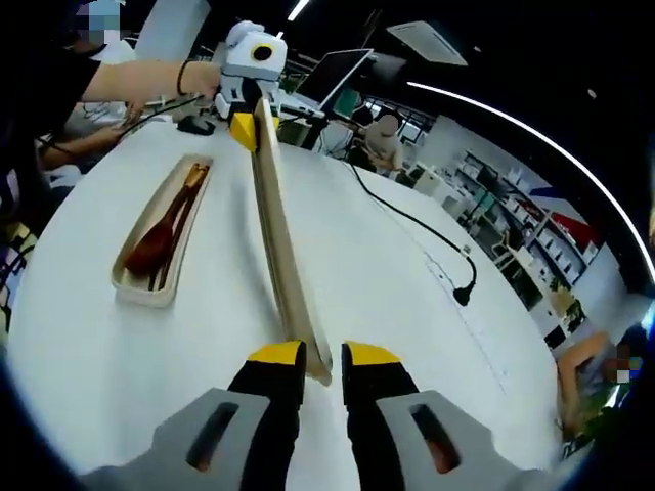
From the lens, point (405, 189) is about 80.1 centimeters away.
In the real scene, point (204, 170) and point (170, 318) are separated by 21.3 centimeters, point to point.
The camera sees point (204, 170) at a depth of 25.2 centimeters.
